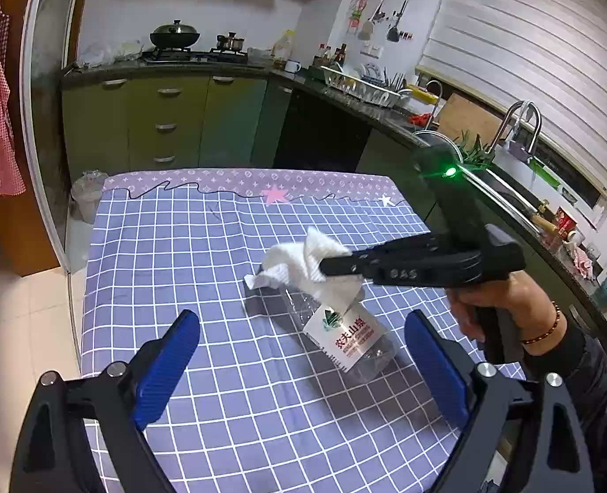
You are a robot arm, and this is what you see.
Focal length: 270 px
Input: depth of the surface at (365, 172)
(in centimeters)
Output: 115.1 centimeters
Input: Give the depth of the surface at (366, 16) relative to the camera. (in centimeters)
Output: 137.3 centimeters
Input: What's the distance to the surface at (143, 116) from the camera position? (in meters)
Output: 1.214 meters
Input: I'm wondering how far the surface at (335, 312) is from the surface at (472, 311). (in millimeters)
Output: 134 millimeters
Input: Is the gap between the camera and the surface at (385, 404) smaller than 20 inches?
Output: yes
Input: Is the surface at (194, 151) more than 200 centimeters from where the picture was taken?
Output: no
